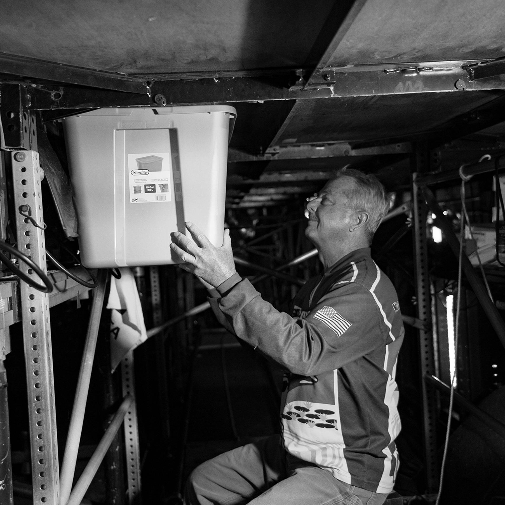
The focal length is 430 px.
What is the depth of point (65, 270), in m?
1.336
